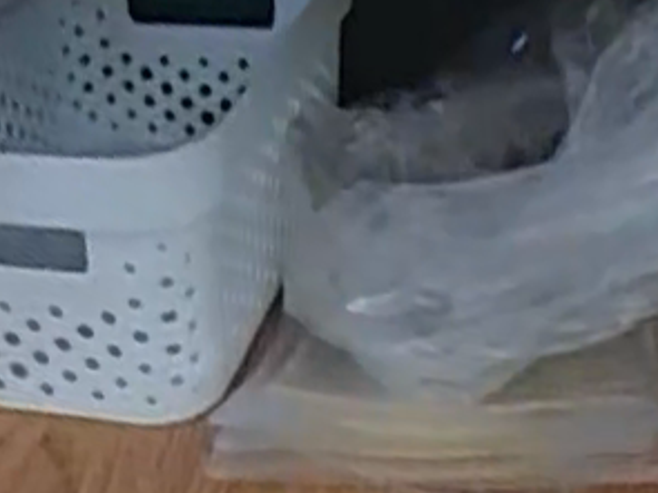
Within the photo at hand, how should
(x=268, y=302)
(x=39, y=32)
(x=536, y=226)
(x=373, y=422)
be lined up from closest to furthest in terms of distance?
(x=536, y=226) < (x=373, y=422) < (x=268, y=302) < (x=39, y=32)

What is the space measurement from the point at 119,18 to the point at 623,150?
0.384 meters

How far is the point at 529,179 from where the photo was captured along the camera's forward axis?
441 mm

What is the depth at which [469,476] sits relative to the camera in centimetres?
48.8

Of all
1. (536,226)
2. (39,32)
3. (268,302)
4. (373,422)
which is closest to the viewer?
(536,226)

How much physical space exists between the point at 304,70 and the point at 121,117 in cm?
12.4

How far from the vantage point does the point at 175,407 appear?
0.547 metres

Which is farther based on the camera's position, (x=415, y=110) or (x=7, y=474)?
(x=415, y=110)

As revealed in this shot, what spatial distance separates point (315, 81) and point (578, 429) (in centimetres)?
25.8

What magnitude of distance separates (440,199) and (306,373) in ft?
0.378

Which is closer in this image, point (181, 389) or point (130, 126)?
point (181, 389)

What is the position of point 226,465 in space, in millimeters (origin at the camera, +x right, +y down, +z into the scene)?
(-37, 78, 506)

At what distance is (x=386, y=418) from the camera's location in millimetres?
503

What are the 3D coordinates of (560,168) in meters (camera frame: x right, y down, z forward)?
(0.071, -0.024, 0.439)

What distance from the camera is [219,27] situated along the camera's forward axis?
72.4 centimetres

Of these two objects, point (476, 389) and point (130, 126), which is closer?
point (476, 389)

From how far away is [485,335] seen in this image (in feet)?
1.540

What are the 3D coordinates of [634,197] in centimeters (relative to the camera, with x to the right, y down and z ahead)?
(9.3, -1.5, 43.6)

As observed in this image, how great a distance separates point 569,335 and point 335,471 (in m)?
0.100

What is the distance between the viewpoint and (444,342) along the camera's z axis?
0.468 m

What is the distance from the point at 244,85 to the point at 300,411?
0.263 metres

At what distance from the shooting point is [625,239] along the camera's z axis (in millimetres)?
446

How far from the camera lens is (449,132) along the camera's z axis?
659mm
